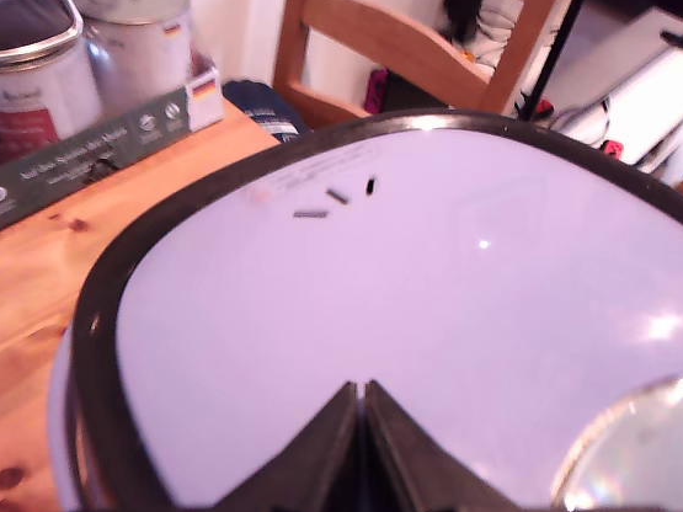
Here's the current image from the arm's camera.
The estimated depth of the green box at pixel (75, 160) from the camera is 18.5 in.
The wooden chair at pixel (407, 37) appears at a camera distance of 26.8 in.
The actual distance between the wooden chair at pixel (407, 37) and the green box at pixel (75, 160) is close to 16.2 in.
